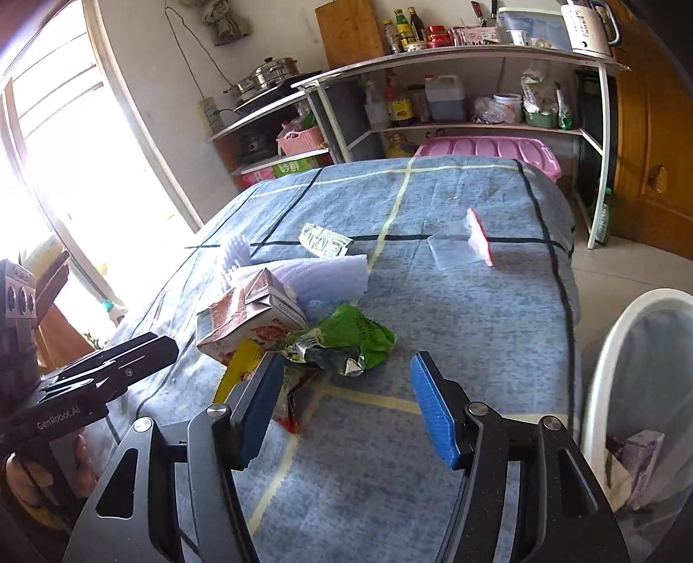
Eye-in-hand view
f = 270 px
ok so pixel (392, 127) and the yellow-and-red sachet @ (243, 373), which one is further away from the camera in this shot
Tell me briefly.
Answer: Pixel (392, 127), by depth.
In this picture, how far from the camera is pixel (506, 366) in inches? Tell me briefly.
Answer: Close to 5.1in.
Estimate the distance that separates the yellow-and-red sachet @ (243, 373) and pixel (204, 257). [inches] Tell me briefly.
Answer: Around 11.4in.
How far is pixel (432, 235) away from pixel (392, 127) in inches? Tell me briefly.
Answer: roughly 41.8in
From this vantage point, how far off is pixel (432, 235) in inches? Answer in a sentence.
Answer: That's 9.1in.
